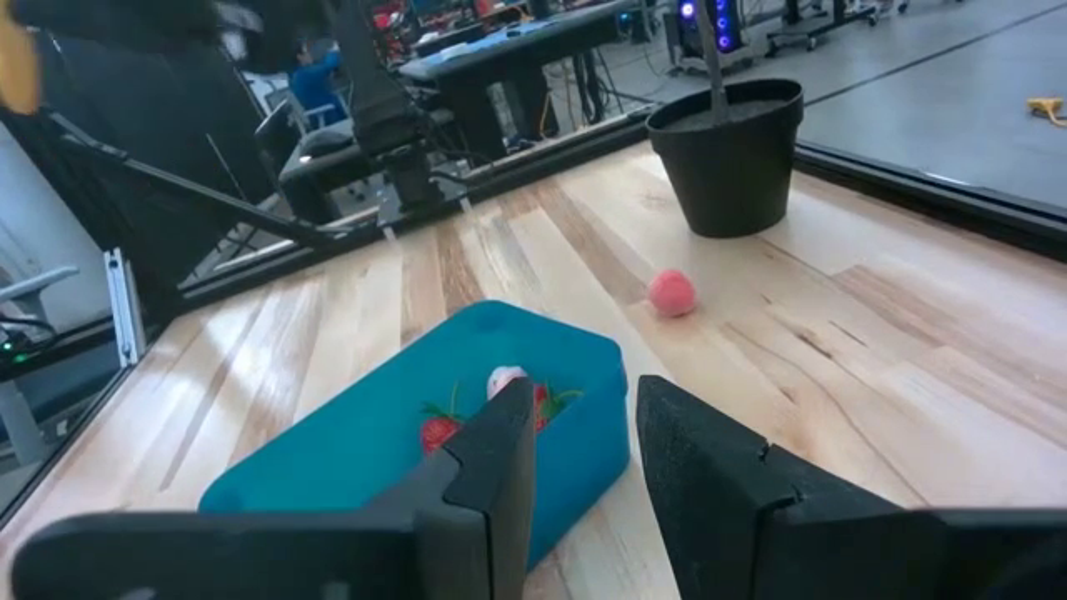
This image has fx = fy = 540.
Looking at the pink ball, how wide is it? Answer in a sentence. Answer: Measured across, the pink ball comes to 3.1 cm.
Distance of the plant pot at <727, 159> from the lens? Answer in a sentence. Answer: The estimated depth of the plant pot at <727, 159> from the camera is 40.2 cm.
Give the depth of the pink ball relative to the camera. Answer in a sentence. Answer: The camera sees the pink ball at a depth of 37.4 cm.
